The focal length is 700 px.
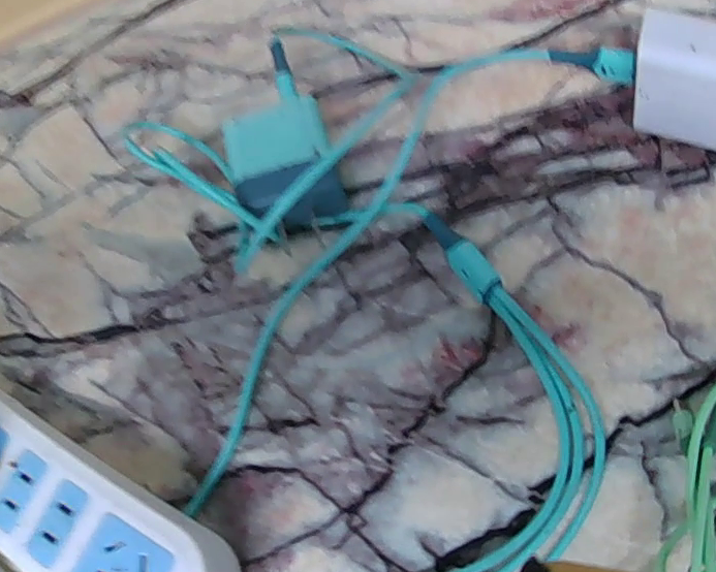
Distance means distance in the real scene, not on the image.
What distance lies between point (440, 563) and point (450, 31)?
23.1 cm

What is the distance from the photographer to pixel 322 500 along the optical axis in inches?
9.26

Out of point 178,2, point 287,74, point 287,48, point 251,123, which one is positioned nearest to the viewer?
point 251,123

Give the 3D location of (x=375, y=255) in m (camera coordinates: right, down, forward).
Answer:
(0.007, -0.012, 0.272)

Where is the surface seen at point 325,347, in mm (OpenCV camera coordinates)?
(-12, 23, 261)

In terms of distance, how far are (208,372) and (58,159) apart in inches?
6.44

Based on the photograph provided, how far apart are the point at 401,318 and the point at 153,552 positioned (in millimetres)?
121

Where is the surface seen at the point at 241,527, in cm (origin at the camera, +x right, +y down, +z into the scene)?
(-3.9, 8.8, 23.8)

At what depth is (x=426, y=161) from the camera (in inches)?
11.15

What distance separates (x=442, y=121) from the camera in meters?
0.290

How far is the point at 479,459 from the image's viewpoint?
0.228 metres

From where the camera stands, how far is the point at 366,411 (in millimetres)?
246

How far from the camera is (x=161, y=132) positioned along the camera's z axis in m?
0.332

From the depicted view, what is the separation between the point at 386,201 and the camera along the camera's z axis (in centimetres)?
28.0

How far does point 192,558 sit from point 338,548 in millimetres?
50

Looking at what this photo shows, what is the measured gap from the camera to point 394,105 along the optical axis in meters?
0.300

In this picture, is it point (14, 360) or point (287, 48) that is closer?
point (14, 360)

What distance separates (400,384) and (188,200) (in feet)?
0.436

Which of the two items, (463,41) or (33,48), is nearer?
(463,41)

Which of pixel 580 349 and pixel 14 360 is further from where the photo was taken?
pixel 14 360

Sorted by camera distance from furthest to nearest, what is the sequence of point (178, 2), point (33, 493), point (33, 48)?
point (33, 48) > point (178, 2) > point (33, 493)

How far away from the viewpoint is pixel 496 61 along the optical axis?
29.5 cm

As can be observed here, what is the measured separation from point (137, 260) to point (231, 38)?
133 mm
